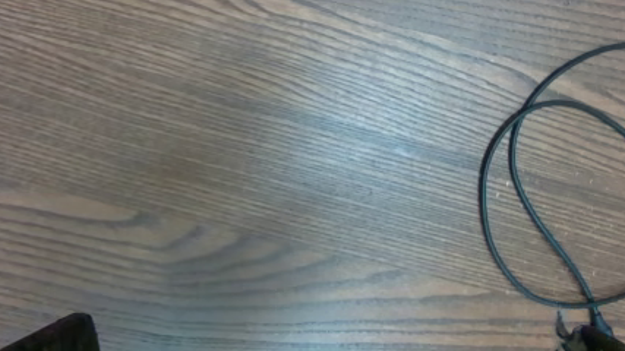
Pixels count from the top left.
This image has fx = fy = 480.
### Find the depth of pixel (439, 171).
33.2 cm

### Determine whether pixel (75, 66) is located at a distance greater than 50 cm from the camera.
Nope

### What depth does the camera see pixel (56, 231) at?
32.1 cm

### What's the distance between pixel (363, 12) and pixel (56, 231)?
25.1 cm

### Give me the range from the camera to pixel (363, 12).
32.0 cm

